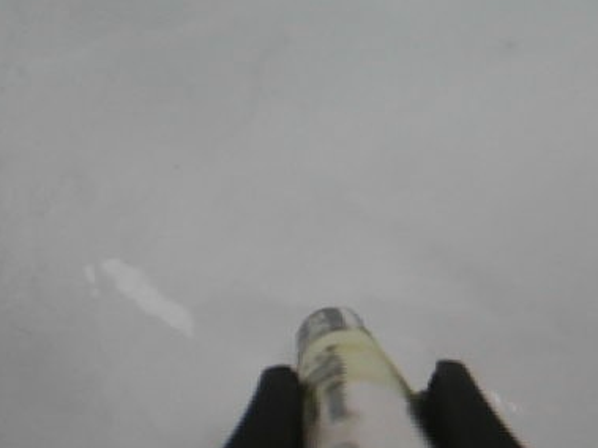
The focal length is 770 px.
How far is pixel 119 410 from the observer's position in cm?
20.3

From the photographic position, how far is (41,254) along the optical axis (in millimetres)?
223

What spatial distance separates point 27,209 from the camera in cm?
22.8

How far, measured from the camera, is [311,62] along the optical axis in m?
0.207

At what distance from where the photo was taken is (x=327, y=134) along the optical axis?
20.0cm

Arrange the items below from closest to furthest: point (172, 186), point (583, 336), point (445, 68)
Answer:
point (583, 336), point (445, 68), point (172, 186)

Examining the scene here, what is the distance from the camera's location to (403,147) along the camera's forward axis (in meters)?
0.192

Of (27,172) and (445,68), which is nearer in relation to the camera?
(445,68)

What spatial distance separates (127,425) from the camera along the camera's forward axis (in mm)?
202

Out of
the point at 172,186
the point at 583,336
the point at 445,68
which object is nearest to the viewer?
the point at 583,336

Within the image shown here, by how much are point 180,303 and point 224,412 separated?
3.1cm

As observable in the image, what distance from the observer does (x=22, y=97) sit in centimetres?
23.8

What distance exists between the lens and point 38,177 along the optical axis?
0.752 ft

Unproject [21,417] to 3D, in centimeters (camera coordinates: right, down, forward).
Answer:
(-7.3, 5.1, 21.3)

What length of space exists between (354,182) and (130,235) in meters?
0.064

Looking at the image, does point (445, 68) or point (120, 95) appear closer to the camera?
point (445, 68)

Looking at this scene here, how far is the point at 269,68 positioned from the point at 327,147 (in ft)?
0.096

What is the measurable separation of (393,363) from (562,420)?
4.0 cm

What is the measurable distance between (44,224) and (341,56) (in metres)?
0.096

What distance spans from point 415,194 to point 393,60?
0.037m

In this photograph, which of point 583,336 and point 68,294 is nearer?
point 583,336

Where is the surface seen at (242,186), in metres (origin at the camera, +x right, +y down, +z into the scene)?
(-0.015, -0.010, 0.206)

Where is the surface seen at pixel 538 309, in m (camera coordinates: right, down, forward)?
(0.054, 0.020, 0.172)
